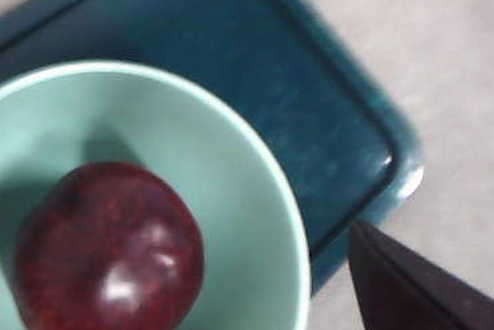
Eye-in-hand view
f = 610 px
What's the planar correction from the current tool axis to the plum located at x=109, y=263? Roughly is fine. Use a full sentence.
The planar move that aligns the end effector with the plum located at x=109, y=263 is 18 millimetres left and 35 millimetres down.
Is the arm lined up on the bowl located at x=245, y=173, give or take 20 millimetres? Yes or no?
no
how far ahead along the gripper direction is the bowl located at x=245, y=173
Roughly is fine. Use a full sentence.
In the pointing direction, the distance still to close between the jaws and the bowl located at x=245, y=173 is 77 millimetres.
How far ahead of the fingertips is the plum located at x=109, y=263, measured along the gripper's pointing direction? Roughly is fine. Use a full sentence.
The forward offset of the plum located at x=109, y=263 from the gripper's fingertips along the gripper's pointing direction is 41 millimetres.
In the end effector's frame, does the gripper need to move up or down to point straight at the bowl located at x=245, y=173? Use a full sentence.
In the end effector's frame, pointing straight at the bowl located at x=245, y=173 requires the gripper to move down.
